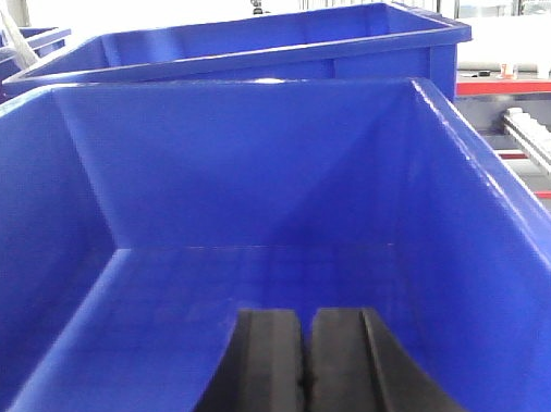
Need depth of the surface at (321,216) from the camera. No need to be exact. about 55 centimeters
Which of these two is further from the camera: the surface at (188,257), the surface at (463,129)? the surface at (188,257)
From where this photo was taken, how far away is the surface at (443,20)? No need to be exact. about 65 centimeters
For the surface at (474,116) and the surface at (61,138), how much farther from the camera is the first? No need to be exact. about 60 centimeters
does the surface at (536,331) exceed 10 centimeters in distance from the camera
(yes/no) yes
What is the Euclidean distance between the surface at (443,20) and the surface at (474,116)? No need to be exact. about 51 centimeters
